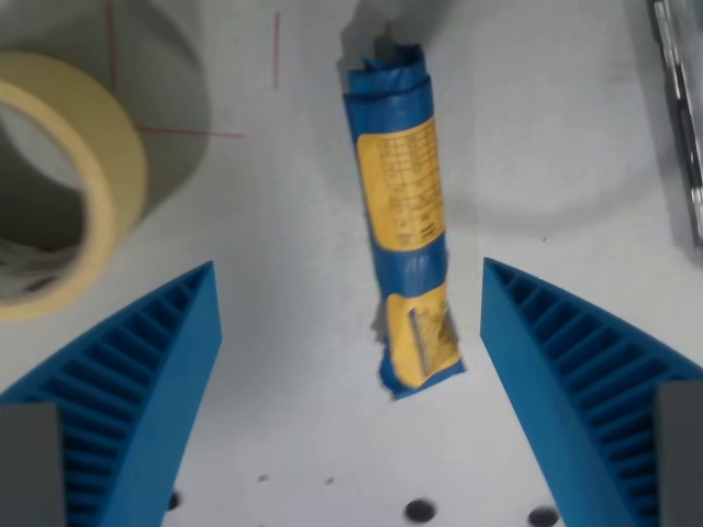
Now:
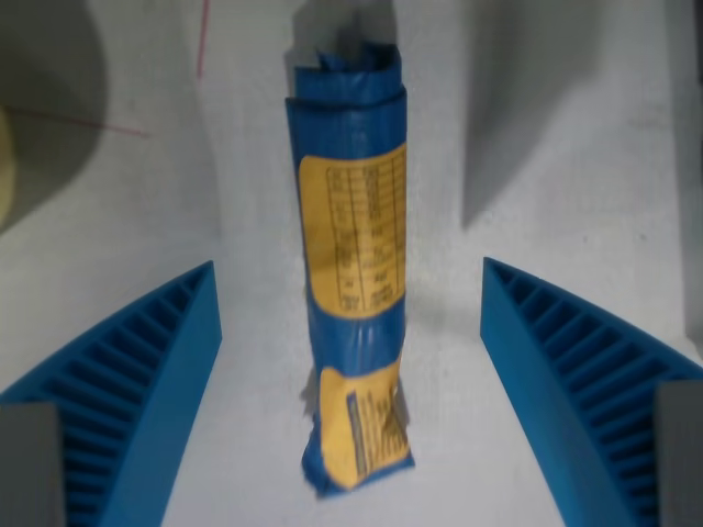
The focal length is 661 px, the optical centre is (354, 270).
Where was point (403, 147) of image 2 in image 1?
[432, 118]
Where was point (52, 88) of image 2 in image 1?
[171, 108]
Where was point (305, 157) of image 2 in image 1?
[361, 135]
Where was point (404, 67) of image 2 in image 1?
[427, 60]
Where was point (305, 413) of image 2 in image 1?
[376, 340]
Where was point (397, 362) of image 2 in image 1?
[444, 285]
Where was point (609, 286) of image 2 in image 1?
[605, 211]
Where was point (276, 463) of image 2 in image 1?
[358, 384]
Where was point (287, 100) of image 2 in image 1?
[343, 95]
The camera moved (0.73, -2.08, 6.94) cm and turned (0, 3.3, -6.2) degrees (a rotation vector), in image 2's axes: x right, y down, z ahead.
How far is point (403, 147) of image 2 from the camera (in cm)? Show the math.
Same point in image 1: (432, 118)
Lens distortion: small
Corrected for the turn = (432, 118) rotated by (0, -3.3, 6.2) degrees = (410, 126)
Shift in y = 126 - 147 = -21 px
Pixels from centre = 126 - 270 = -144 px
Depth = (focal length × move down - pixels from centre × move ahead) / shift = (661 × (-2.08) - (-144) × 6.94) / (-21) = (-1374.88 - (-999.36)) / (-21) = -375.52 / (-21) = 17.9 cm
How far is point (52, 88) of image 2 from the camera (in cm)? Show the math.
Same point in image 1: (171, 108)
Lens distortion: small
Corrected for the turn = (171, 108) rotated by (0, -3.3, 6.2) degrees = (148, 84)
Shift in x = 148 - 52 = 96 px
Pixels from centre = 148 - 354 = -206 px
Depth = (focal length × move right - pixels from centre × move ahead) / shift = (661 × 0.73 - (-206) × 6.94) / 96 = (482.53 - (-1429.64)) / 96 = 1912.17 / 96 = 19.9 cm
